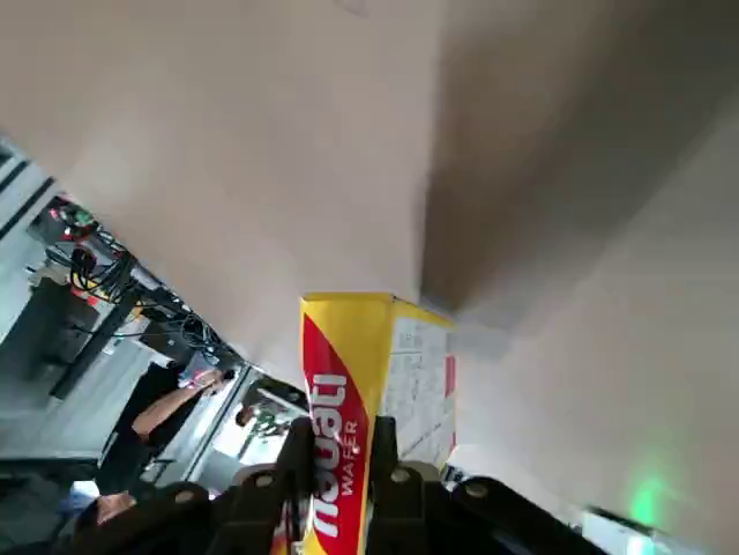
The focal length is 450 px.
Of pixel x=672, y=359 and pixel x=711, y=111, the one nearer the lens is pixel x=711, y=111.
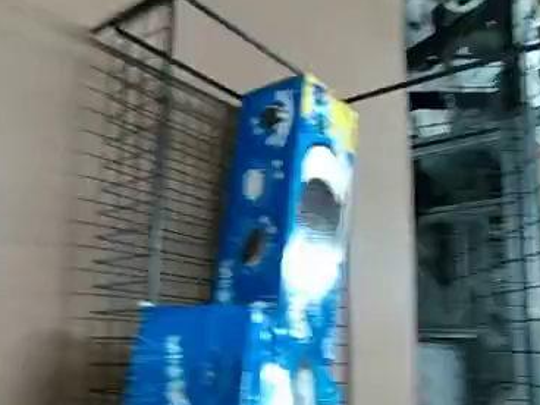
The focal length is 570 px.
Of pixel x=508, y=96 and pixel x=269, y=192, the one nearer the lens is pixel x=269, y=192.
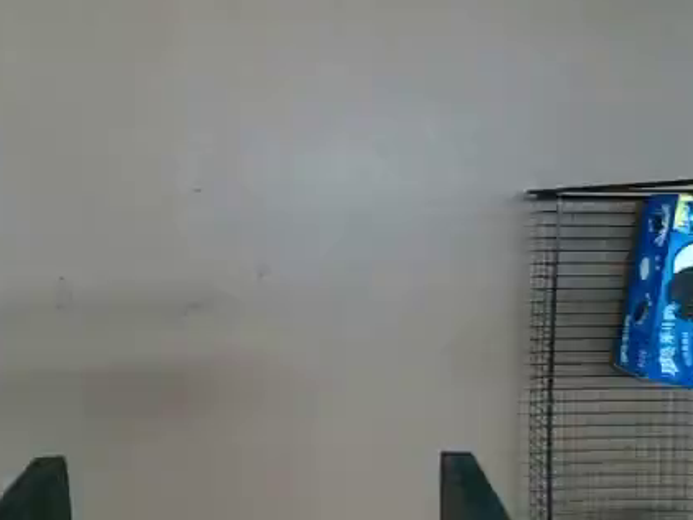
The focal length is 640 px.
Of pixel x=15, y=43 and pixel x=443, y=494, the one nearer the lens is pixel x=443, y=494.
